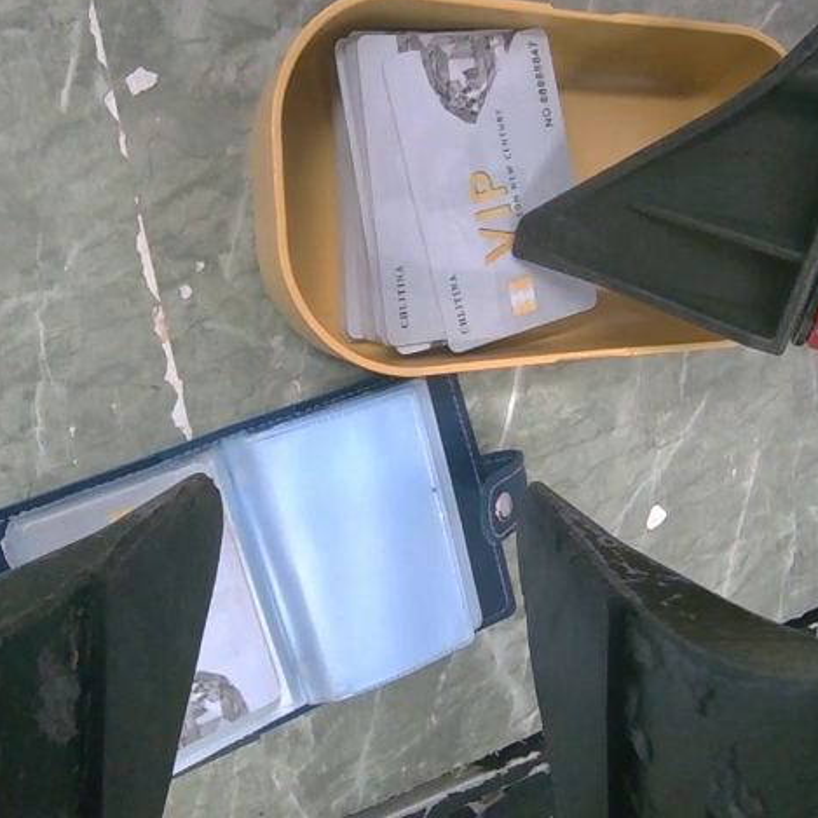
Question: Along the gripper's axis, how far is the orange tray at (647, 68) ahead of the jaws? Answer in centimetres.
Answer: Around 17.0 centimetres.

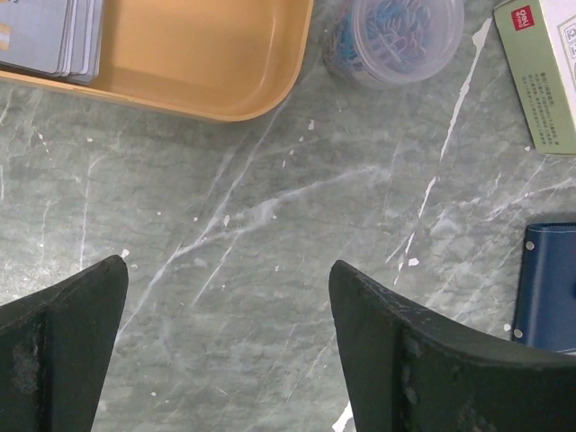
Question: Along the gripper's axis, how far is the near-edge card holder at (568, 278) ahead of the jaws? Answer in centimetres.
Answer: Around 7.3 centimetres.

